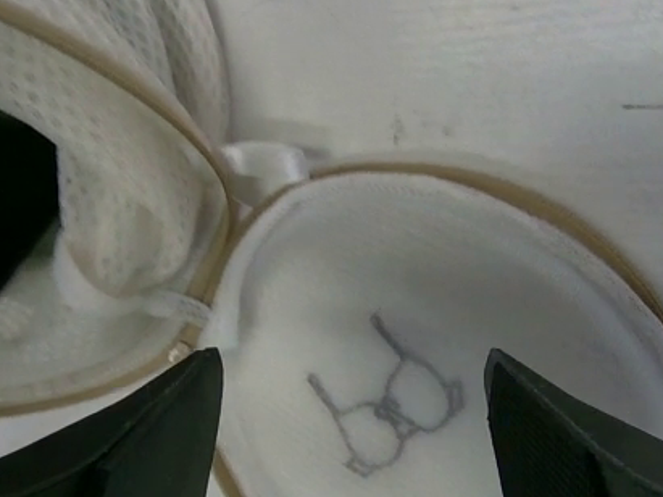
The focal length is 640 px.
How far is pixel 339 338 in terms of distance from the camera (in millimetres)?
201

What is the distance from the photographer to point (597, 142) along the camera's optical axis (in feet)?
0.472

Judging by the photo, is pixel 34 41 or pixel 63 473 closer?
pixel 63 473

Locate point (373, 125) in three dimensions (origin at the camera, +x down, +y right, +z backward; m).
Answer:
(-0.034, 0.012, -0.177)

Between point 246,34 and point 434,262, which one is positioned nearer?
point 434,262

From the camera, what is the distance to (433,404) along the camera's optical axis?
18.7cm

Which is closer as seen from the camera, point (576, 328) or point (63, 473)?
point (63, 473)

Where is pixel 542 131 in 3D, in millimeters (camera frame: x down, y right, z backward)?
(-28, 51, -151)

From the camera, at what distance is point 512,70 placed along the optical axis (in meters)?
0.152

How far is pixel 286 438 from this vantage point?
224 mm

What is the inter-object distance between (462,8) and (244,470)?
179mm

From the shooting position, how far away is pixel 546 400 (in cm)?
10.5

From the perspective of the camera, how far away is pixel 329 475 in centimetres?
21.8

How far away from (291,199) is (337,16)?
0.052 metres

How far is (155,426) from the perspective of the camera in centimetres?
10.1

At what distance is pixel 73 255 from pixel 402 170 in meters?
0.095

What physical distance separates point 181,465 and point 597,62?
4.78 inches

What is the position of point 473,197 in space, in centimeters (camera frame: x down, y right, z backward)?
(-1.3, 3.7, -16.5)

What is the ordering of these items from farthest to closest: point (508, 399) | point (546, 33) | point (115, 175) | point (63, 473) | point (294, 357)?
point (294, 357) → point (115, 175) → point (546, 33) → point (508, 399) → point (63, 473)

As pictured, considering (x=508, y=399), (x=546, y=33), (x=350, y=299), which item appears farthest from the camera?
(x=350, y=299)

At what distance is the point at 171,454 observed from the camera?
0.109 m

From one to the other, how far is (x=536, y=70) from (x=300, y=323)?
0.347 ft

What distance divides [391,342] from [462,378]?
24mm
